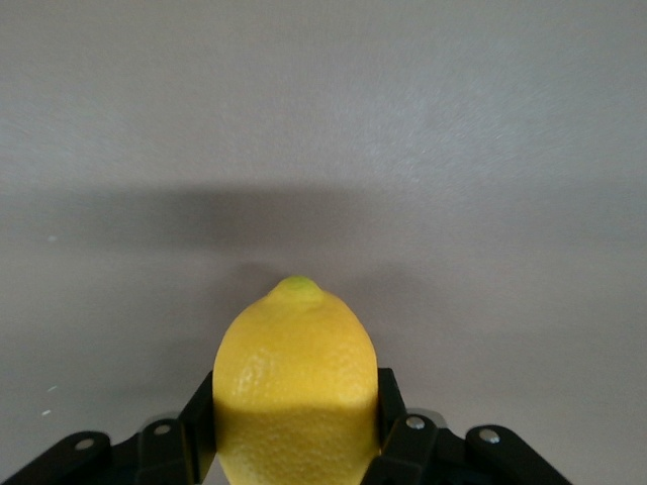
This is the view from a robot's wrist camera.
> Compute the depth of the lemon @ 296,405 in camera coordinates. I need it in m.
0.12
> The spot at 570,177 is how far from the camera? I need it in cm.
18
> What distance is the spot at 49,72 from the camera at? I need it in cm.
18
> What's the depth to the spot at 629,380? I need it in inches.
8
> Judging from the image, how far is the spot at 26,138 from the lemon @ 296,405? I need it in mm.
180
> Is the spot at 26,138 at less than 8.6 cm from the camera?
No.
